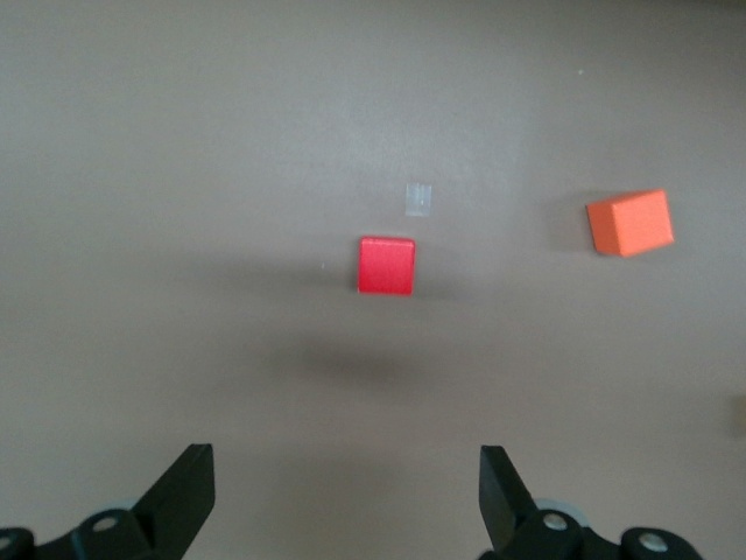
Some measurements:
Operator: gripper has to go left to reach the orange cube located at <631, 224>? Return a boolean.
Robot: false
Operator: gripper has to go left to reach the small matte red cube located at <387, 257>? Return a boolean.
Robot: false
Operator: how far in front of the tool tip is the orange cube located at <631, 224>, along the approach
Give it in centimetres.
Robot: ~24.5 centimetres
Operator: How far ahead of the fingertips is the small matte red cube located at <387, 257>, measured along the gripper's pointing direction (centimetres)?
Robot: ~23.9 centimetres
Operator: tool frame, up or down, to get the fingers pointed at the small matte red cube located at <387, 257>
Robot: up
